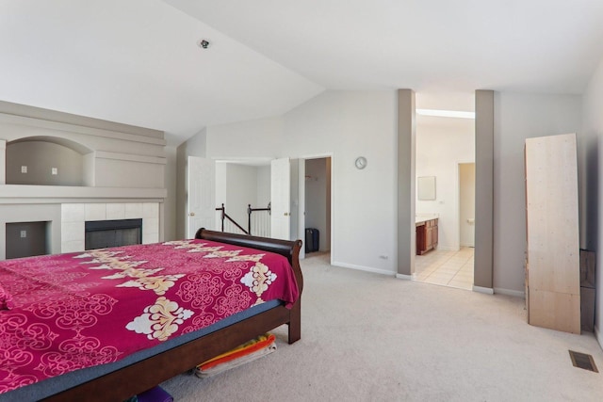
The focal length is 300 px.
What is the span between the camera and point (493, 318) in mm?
2998

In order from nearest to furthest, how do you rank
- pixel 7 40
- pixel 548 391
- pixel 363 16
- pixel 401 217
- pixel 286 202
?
pixel 548 391, pixel 363 16, pixel 7 40, pixel 401 217, pixel 286 202

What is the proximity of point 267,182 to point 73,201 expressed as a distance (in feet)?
16.1

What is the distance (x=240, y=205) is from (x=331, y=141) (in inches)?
165

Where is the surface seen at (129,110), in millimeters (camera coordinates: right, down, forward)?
(-2885, -1518, 5016)

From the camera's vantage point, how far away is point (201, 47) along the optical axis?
3.78 meters

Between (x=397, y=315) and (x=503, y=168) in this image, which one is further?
(x=503, y=168)

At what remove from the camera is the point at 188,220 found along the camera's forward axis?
5.84m

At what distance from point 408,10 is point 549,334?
9.99 feet

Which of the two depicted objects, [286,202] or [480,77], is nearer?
[480,77]

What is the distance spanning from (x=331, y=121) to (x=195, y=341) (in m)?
4.33

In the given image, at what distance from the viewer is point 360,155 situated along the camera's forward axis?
16.3ft

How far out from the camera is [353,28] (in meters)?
2.84

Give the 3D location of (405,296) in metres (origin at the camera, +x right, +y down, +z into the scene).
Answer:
(1.28, 1.17, 3.67)

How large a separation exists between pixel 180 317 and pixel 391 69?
3.55 metres

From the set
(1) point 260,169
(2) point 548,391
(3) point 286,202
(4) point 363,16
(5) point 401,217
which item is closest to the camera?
(2) point 548,391

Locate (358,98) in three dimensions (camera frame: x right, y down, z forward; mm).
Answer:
(948, -1708, 4973)

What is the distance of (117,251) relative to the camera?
8.77 feet

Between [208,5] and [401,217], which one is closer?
[208,5]

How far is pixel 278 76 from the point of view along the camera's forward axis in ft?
15.4

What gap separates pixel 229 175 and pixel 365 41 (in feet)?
19.4

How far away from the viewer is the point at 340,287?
401 centimetres

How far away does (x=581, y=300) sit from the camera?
9.08 feet
